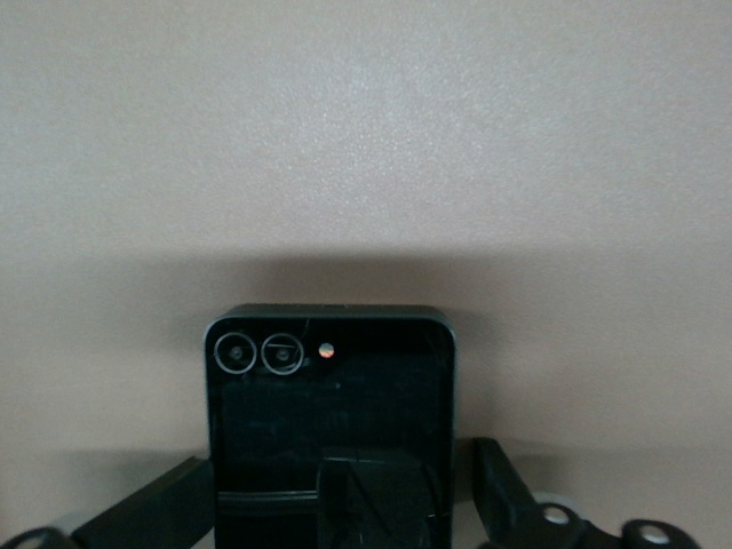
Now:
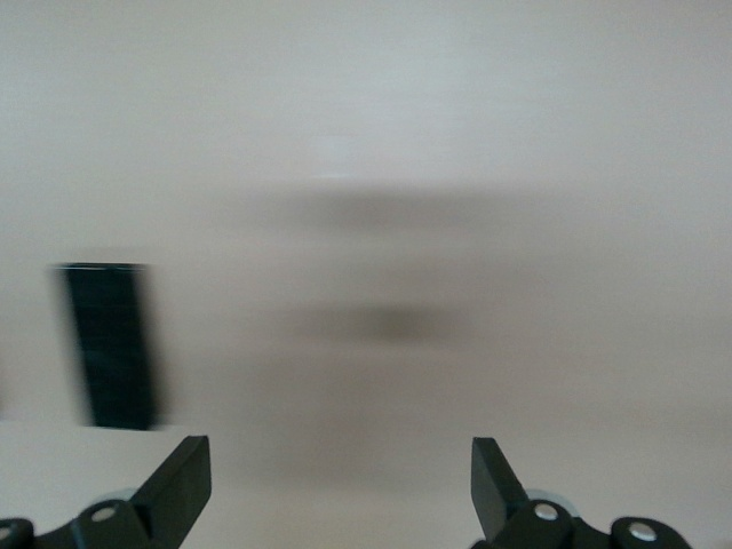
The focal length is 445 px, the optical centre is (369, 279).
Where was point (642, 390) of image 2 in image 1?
out of view
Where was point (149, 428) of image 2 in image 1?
out of view
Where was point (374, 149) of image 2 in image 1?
out of view
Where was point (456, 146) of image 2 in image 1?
out of view
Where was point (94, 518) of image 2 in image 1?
on the gripper
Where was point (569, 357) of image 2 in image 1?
out of view
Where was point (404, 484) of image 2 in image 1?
out of view
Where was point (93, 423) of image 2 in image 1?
out of view
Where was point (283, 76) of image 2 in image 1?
out of view
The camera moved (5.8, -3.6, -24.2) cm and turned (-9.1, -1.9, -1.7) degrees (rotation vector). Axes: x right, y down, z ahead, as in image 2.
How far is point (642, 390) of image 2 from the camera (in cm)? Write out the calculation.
Same point in image 1: out of view, so can't triangulate
Depth ≈ 37.8 cm
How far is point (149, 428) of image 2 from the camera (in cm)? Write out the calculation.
Same point in image 1: out of view, so can't triangulate
Depth ≈ 42.4 cm
